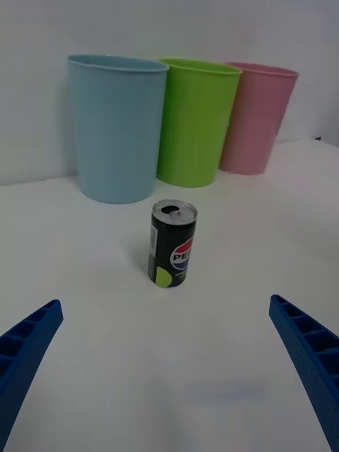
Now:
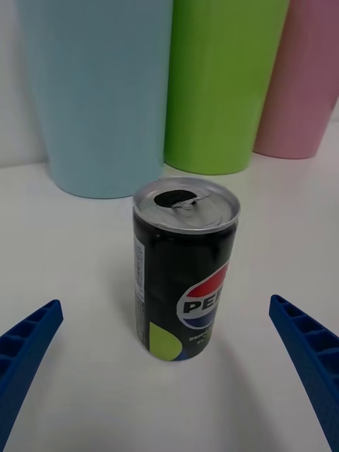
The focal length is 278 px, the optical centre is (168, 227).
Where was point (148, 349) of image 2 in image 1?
[155, 282]
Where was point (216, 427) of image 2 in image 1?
[187, 311]
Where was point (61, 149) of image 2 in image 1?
[92, 171]
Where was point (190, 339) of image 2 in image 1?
[175, 275]
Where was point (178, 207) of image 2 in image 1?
[171, 213]
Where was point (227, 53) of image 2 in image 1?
[199, 112]
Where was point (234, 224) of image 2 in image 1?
[194, 221]
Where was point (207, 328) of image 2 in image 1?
[184, 270]
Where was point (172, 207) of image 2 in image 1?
[169, 213]
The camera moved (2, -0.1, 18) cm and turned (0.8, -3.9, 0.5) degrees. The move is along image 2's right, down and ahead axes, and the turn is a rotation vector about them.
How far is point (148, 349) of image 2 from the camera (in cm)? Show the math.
Match in image 1: (155, 282)
Lens distortion: small
With the camera's turn undone = (155, 282) rotated by (-0.8, 3.9, -0.5) degrees = (174, 286)
Parallax in y = 286 - 349 = -63 px
Pixels from centre = 286 - 227 = 59 px
Depth = (focal length · move down - pixels from centre · move ahead) / parallax = (278 · (-0.1) - 59 · 18) / (-63) = (-27.8 - 1062) / (-63) = -1089.8 / (-63) = 17.3 cm
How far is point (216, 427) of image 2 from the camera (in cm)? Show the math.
Match in image 1: (187, 311)
Lens distortion: small
With the camera's turn undone = (187, 311) rotated by (-0.8, 3.9, -0.5) degrees = (207, 316)
Parallax in y = 316 - 427 = -111 px
Pixels from centre = 316 - 227 = 89 px
Depth = (focal length · move down - pixels from centre · move ahead) / parallax = (278 · (-0.1) - 89 · 18) / (-111) = (-27.8 - 1602) / (-111) = -1629.8 / (-111) = 14.7 cm
